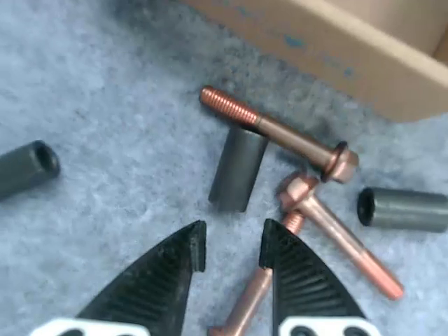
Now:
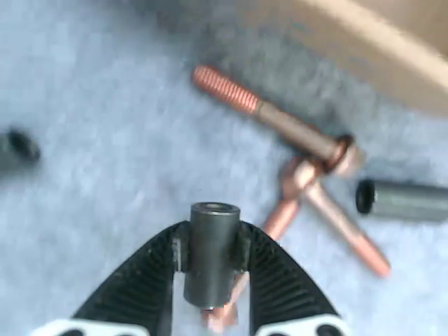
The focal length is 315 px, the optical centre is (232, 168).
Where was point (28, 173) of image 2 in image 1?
[44, 189]
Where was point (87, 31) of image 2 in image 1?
[113, 62]
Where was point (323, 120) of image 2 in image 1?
[319, 133]
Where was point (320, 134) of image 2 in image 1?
[316, 142]
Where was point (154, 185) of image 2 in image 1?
[162, 200]
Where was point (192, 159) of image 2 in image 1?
[199, 173]
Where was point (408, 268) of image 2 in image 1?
[420, 287]
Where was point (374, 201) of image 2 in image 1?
[374, 210]
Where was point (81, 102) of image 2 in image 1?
[101, 121]
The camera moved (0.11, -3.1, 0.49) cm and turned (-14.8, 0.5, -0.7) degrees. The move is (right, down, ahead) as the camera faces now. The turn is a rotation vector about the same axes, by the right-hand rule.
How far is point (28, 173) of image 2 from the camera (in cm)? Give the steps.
Match in image 1: (44, 189)
Lens distortion: small
Without the rotation = (44, 189) rotated by (14.8, -0.5, 0.7) degrees = (37, 104)
Disparity in y = 104 − 173 = -69 px
Pixels from centre = 104 − 168 = -64 px
Depth = (focal length × move down − pixels from centre × move ahead) / disparity = (315 × (-3.1) − (-64) × 0.49) / (-69) = (-976.5 − (-31.36)) / (-69) = -945.14 / (-69) = 13.7 cm
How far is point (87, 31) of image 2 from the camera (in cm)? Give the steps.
Match in image 1: (113, 62)
Lens distortion: small
Without the rotation = (113, 62) rotated by (14.8, -0.5, 0.7) degrees = (95, -42)
Disparity in y = -42 − 31 = -73 px
Pixels from centre = -42 − 168 = -210 px
Depth = (focal length × move down − pixels from centre × move ahead) / disparity = (315 × (-3.1) − (-210) × 0.49) / (-73) = (-976.5 − (-102.9)) / (-73) = -873.6 / (-73) = 12.0 cm
